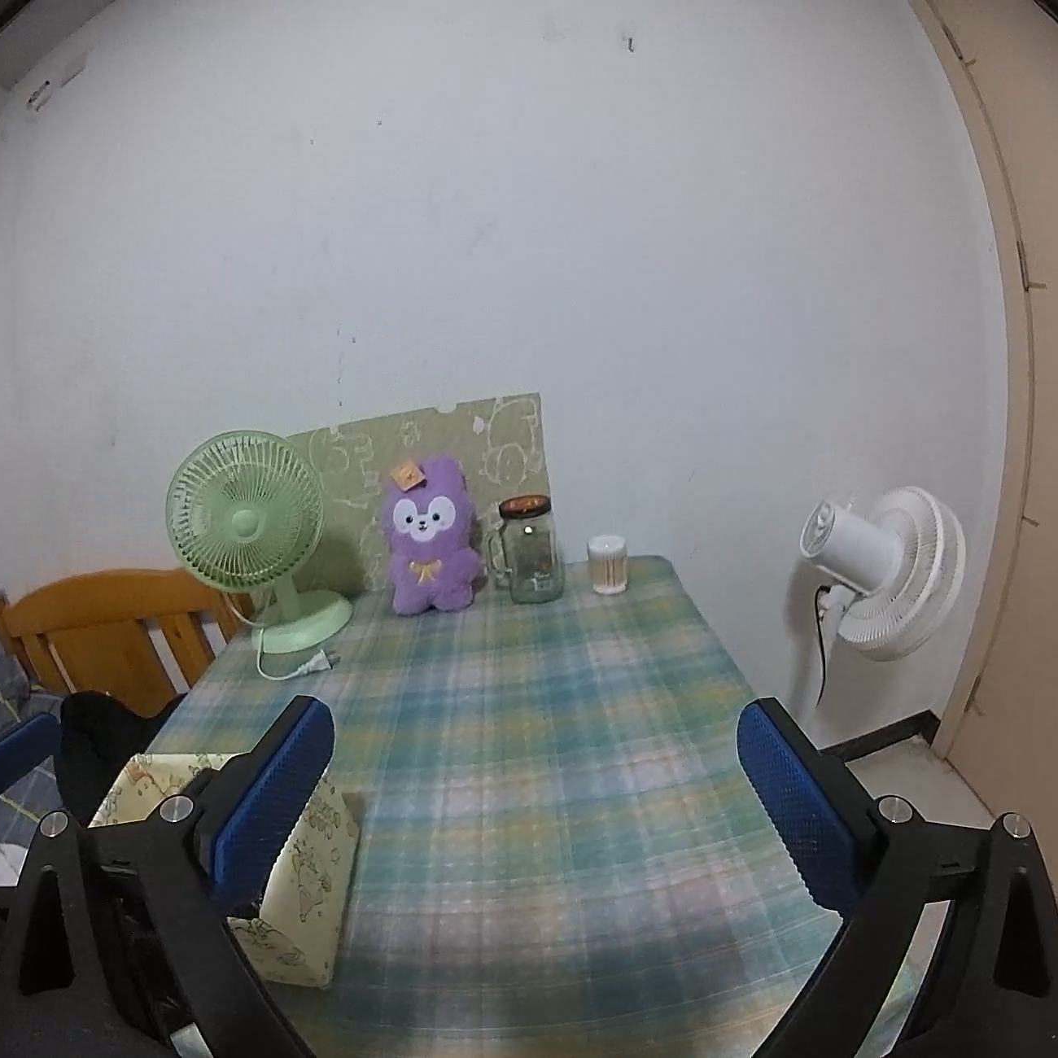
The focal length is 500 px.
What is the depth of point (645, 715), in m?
0.46
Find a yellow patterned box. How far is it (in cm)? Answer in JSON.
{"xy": [291, 942], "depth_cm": 19.9}
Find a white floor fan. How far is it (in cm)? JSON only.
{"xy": [897, 563], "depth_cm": 61.9}
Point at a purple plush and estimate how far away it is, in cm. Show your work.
Position in the image: (426, 523)
Endpoints: (421, 463), (440, 609)
Apparent size = sqrt((440 - 421)^2 + (609 - 463)^2) = 147 px
Actual size ≈ 21.6 cm
Distance from the camera = focal length * actual size / apparent size = 500 * 21.6 / 147 = 73.5 cm
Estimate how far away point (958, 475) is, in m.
0.79
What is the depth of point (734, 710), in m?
0.45
